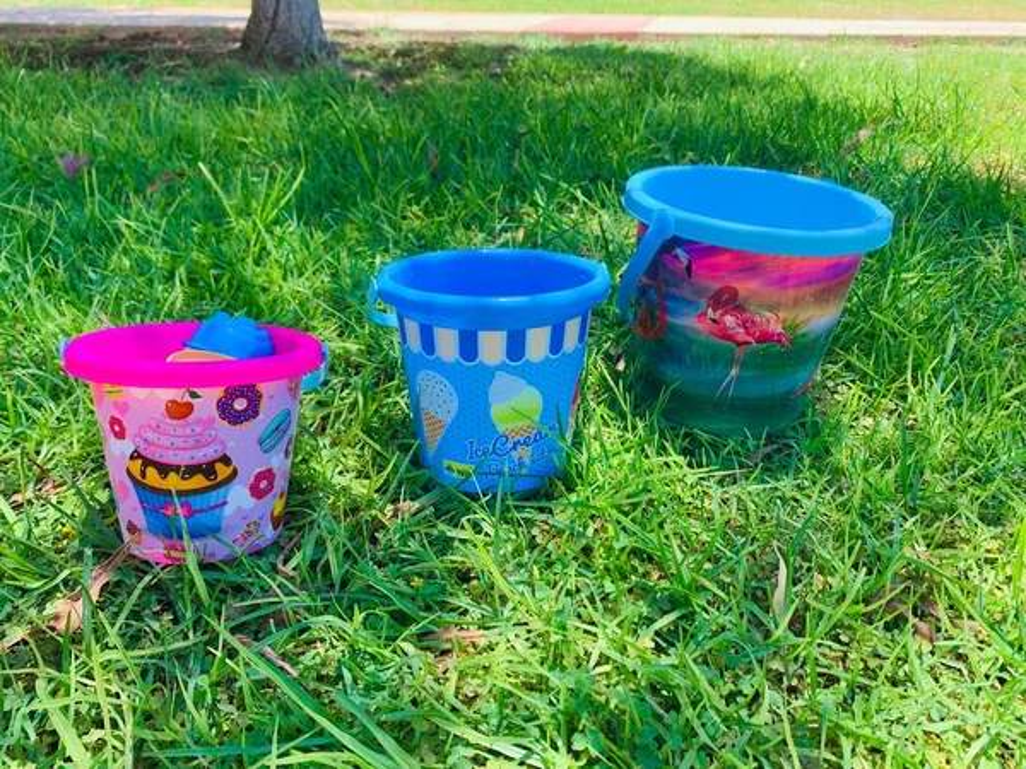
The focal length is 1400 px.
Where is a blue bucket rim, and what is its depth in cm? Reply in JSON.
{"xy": [765, 234], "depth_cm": 107.1}
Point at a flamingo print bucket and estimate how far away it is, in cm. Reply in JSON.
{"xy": [741, 289], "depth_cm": 110.7}
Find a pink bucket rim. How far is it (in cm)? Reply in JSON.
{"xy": [168, 339], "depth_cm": 105.3}
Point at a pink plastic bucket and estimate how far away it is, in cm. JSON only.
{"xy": [197, 436], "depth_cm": 98.2}
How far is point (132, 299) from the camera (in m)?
1.300
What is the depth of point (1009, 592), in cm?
101.1
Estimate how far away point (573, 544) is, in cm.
104.3
